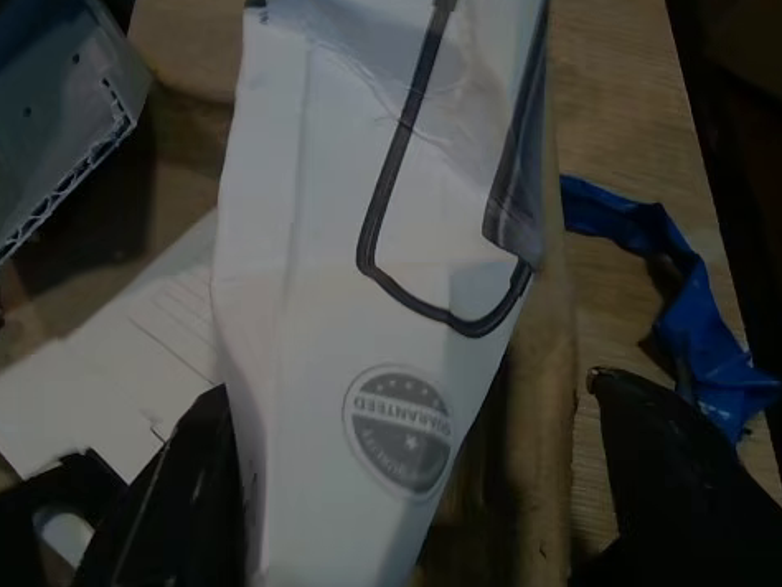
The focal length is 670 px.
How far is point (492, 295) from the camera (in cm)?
8.9
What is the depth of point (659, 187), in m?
0.20
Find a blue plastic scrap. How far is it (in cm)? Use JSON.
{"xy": [716, 375], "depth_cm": 15.2}
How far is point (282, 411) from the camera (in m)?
0.07
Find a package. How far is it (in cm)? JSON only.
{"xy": [380, 220], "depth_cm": 9.2}
